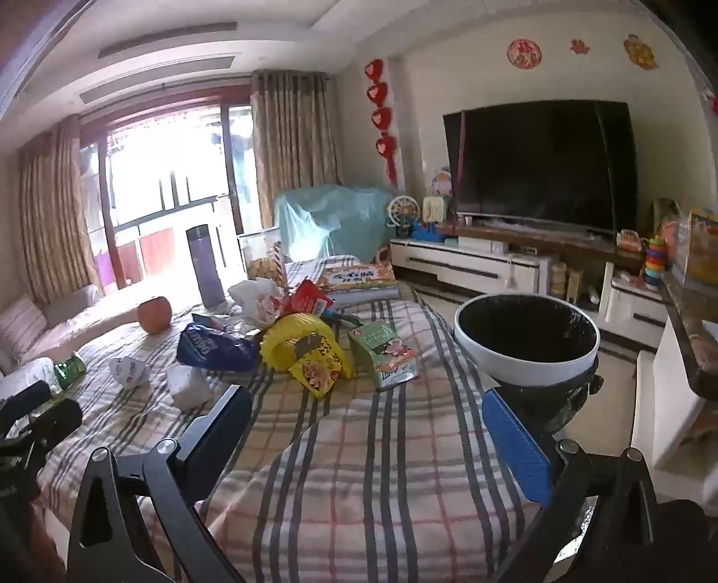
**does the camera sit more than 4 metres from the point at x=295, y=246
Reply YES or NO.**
NO.

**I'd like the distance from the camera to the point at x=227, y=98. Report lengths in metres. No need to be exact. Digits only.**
1.91

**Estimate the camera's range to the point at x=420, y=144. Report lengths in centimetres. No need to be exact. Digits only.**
192

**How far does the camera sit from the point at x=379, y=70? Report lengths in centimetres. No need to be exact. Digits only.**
172

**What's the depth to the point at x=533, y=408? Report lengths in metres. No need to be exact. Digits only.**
0.23

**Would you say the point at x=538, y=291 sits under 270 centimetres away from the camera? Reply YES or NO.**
YES.

